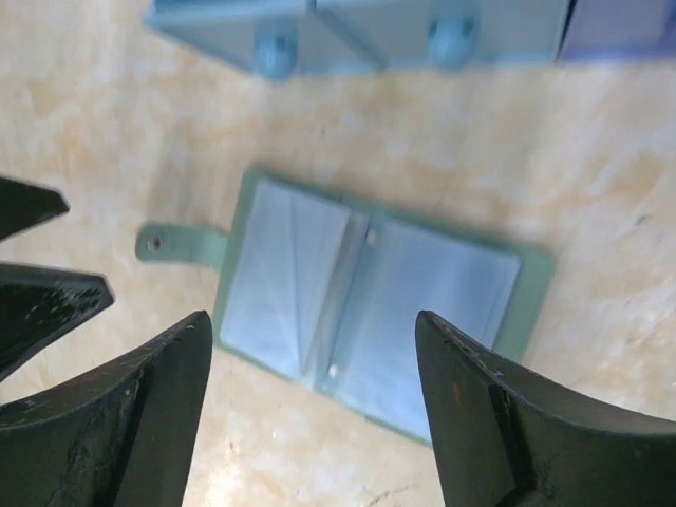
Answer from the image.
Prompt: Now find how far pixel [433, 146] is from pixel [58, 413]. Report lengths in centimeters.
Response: 18.4 centimetres

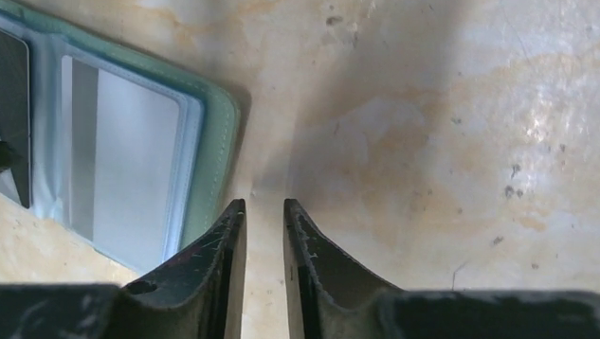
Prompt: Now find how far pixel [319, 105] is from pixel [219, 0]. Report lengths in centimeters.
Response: 4.7 centimetres

